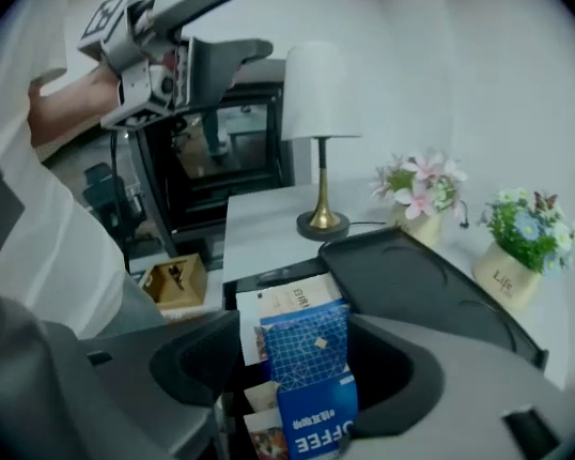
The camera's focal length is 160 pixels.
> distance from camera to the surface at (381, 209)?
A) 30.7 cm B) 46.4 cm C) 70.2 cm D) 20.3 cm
B) 46.4 cm
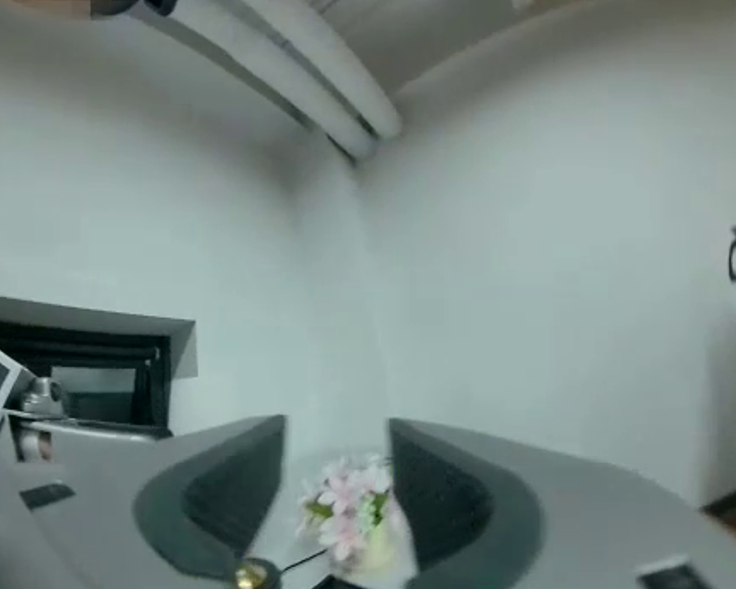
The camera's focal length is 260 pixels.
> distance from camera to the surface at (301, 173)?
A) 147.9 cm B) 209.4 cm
A) 147.9 cm
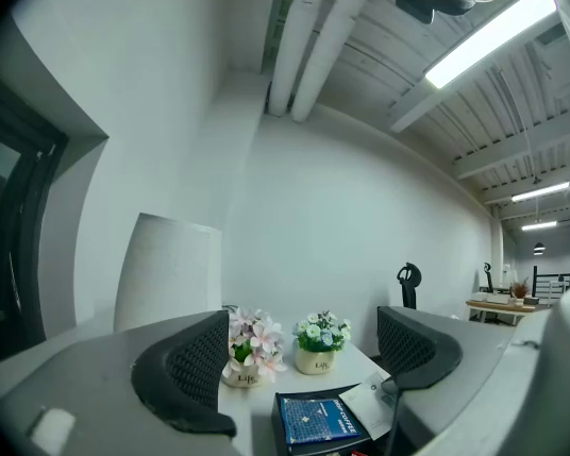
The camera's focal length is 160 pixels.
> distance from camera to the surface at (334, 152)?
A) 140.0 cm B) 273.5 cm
A) 140.0 cm
